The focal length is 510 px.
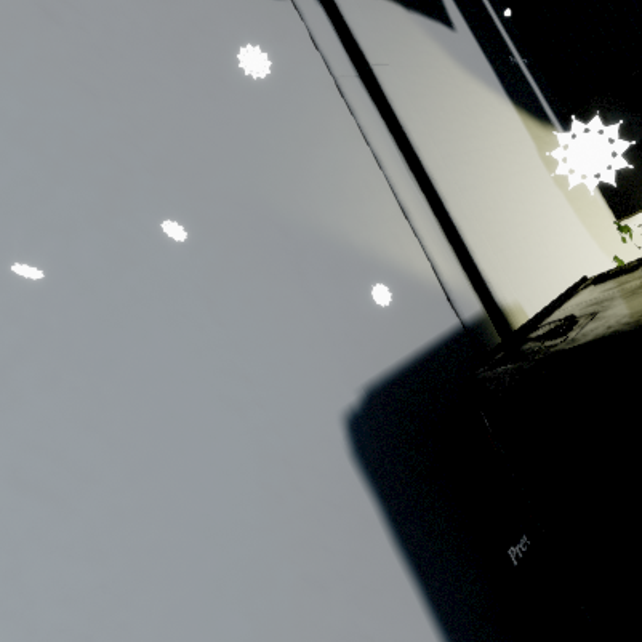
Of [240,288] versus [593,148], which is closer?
[593,148]

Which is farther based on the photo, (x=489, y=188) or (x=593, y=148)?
(x=489, y=188)

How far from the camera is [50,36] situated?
365 cm

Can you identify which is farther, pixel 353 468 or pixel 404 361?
pixel 404 361

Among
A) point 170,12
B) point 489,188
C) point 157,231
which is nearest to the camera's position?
point 157,231

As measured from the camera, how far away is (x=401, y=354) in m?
4.73

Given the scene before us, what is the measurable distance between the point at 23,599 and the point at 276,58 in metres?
4.75

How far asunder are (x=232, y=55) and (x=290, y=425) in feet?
11.3

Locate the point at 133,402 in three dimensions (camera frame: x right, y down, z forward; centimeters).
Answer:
(-115, 48, 328)

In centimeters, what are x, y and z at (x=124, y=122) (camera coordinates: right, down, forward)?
(-150, -153, 380)

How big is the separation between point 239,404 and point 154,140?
2.13 meters

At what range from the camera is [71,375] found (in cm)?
312

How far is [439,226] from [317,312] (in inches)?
82.1

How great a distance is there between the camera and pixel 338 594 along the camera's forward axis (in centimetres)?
370

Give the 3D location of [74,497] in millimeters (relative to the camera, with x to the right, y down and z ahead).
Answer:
(-1340, 937, 2968)

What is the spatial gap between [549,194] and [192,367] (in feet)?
19.0

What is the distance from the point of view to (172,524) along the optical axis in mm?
3219

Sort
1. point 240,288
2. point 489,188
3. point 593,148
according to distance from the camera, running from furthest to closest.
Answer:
1. point 489,188
2. point 240,288
3. point 593,148

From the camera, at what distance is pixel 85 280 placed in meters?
3.31

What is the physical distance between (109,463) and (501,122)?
255 inches

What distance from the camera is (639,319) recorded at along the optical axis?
8.68 feet

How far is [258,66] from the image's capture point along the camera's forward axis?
7.64 ft

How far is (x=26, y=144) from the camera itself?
10.9 ft
